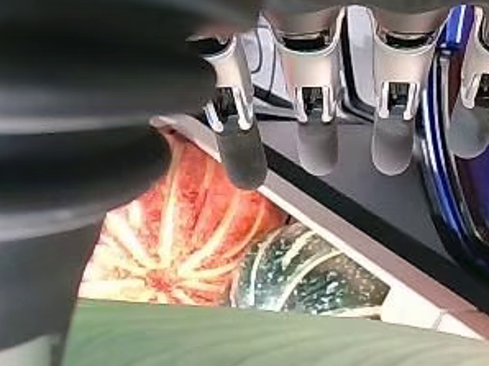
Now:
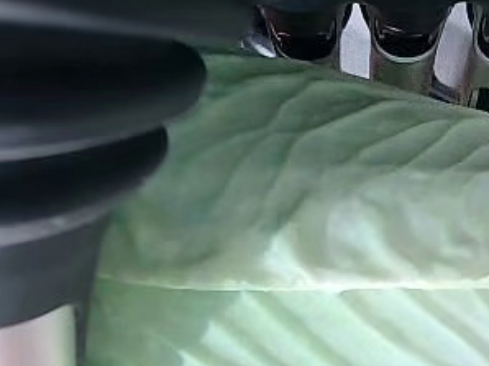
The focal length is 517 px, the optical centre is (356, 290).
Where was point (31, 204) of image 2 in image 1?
on the gripper
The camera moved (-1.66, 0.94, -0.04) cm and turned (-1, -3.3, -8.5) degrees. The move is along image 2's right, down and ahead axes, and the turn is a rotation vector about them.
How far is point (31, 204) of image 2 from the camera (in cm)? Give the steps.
Same point in image 1: it moves with the camera, so can't triangulate
Depth by eye ≈ 5.5 cm
